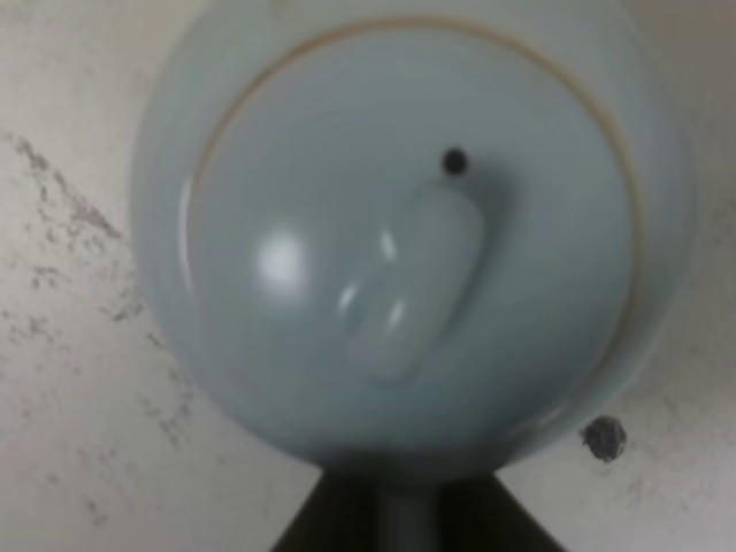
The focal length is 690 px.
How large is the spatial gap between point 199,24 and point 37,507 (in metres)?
0.120

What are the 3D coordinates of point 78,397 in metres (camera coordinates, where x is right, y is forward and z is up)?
(-0.066, 0.161, -0.027)

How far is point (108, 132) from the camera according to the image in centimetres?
14.2

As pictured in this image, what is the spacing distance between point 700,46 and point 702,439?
0.278 ft

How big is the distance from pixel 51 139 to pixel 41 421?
2.58 inches

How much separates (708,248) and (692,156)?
20 mm

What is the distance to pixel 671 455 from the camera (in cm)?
15.9

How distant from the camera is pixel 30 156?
0.144 meters

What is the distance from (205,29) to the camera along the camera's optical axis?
13.1 centimetres

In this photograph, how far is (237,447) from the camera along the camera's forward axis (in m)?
0.163

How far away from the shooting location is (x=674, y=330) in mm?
150

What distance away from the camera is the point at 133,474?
0.166m

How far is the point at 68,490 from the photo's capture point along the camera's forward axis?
0.553ft

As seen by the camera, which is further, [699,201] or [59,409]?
[59,409]

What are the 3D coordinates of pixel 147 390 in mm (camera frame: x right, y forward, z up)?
(-50, 159, -25)

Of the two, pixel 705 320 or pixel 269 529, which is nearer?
pixel 705 320

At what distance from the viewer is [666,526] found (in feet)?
0.541

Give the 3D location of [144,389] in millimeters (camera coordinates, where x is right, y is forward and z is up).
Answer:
(-51, 159, -25)

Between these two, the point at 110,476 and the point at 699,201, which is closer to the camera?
the point at 699,201

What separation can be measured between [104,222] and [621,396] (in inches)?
4.66

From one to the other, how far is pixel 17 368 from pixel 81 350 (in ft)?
0.052
